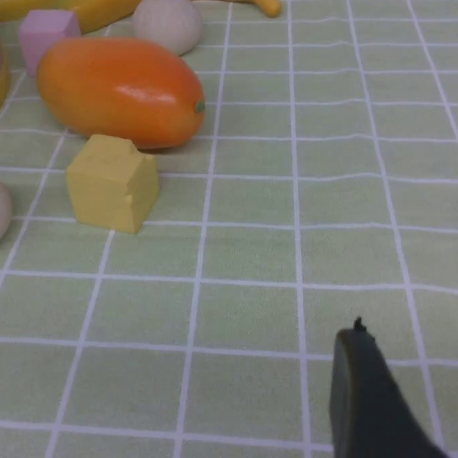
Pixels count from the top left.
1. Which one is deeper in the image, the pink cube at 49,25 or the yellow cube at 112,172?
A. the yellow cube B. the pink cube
B.
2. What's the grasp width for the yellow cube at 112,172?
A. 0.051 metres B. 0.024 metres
A.
